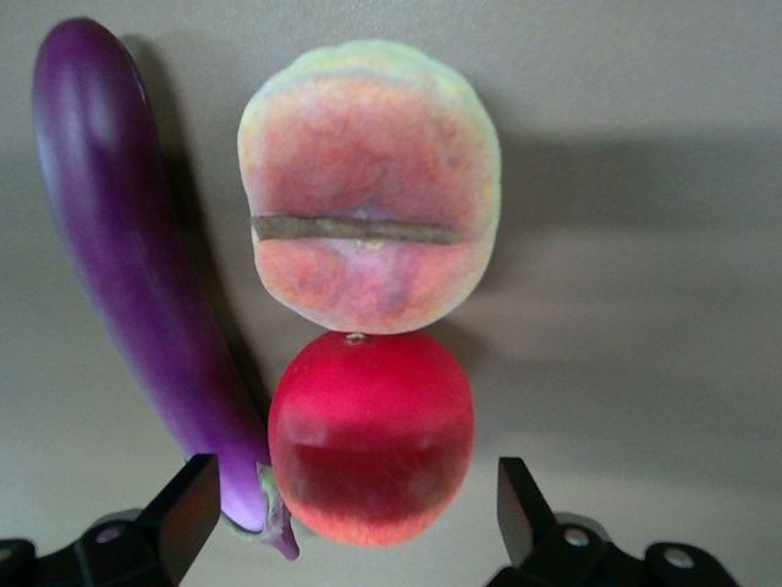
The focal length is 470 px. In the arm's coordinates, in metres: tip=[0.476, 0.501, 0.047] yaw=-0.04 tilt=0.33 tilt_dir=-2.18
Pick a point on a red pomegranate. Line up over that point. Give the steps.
Red pomegranate: pixel (369, 454)
Where the gripper would land: (362, 467)
Offset right in the picture ≈ 0.006 m
Offset up in the picture ≈ 0.017 m
Picture right, in the arm's axes = (cos(yaw), sin(yaw)) = (cos(-0.04), sin(-0.04)) = (0.999, -0.040)
Picture up, in the arm's axes = (-sin(yaw), cos(yaw)) = (0.040, 0.999)
Move = offset right × picture right + offset up × picture up = 0.006 × (0.999, -0.040) + 0.017 × (0.040, 0.999) = (0.007, 0.017) m
Target = tip + move = (0.476, 0.501) + (0.007, 0.017) = (0.483, 0.518) m
Distance to move = √(0.007² + 0.017²) = 0.018 m
Lined up already (within 0.02 m)? 0.018 < 0.02, so yes
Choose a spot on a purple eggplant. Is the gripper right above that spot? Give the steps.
Purple eggplant: pixel (128, 270)
Where the gripper would land: (362, 467)
Offset right in the picture ≈ -0.090 m
Offset up in the picture ≈ 0.061 m
Picture right, in the arm's axes = (cos(yaw), sin(yaw)) = (cos(-0.04), sin(-0.04)) = (0.999, -0.040)
Picture up, in the arm's axes = (-sin(yaw), cos(yaw)) = (0.040, 0.999)
Move = offset right × picture right + offset up × picture up = -0.090 × (0.999, -0.040) + 0.061 × (0.040, 0.999) = (-0.087, 0.065) m
Target = tip + move = (0.476, 0.501) + (-0.087, 0.065) = (0.389, 0.566) m
Distance to move = √((-0.087)² + 0.065²) = 0.109 m
Lined up (within 0.02 m)? 0.109 ≥ 0.02, so no
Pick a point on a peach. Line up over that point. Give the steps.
Peach: pixel (368, 184)
Where the gripper would land: (362, 467)
Offset right in the picture ≈ 0.009 m
Offset up in the picture ≈ 0.099 m
Picture right, in the arm's axes = (cos(yaw), sin(yaw)) = (cos(-0.04), sin(-0.04)) = (0.999, -0.040)
Picture up, in the arm's axes = (-sin(yaw), cos(yaw)) = (0.040, 0.999)
Move = offset right × picture right + offset up × picture up = 0.009 × (0.999, -0.040) + 0.099 × (0.040, 0.999) = (0.013, 0.099) m
Target = tip + move = (0.476, 0.501) + (0.013, 0.099) = (0.489, 0.600) m
Distance to move = √(0.013² + 0.099²) = 0.100 m
Lined up already (within 0.02 m)? 0.100 ≥ 0.02, so no
